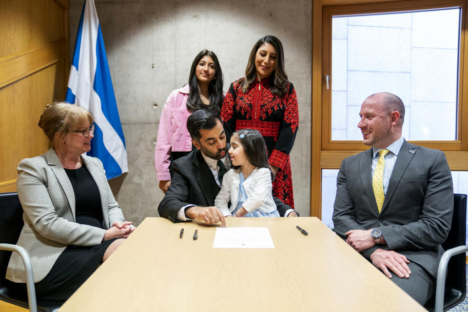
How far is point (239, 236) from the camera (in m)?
1.363
